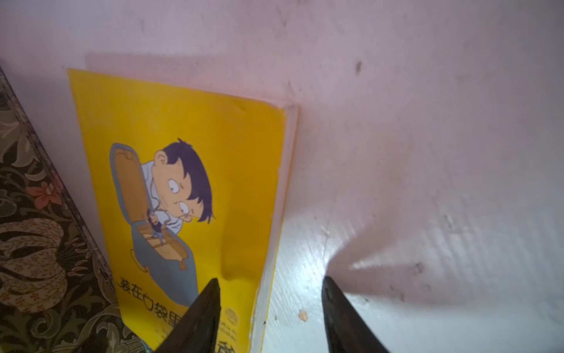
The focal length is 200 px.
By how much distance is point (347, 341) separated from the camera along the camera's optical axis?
6.5cm

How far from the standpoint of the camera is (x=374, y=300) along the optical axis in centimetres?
9.1

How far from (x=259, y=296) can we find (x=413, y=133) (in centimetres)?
11.0

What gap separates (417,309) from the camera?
0.083 metres

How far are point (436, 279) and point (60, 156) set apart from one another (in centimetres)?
29.2

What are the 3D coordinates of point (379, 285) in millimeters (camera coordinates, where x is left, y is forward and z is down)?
(-47, 88, 45)

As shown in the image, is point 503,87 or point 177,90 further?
point 177,90

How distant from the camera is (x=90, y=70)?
4.81 inches

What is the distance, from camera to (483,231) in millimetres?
65

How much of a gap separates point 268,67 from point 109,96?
97 mm

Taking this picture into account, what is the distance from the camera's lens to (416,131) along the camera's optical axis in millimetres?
64

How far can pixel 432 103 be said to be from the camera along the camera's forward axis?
2.40 inches

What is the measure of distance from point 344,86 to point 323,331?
0.378 feet

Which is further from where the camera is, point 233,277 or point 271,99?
point 233,277

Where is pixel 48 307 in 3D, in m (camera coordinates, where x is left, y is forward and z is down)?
(0.201, 0.176, 0.110)

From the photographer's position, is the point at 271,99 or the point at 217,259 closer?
the point at 271,99

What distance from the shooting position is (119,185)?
0.135 meters
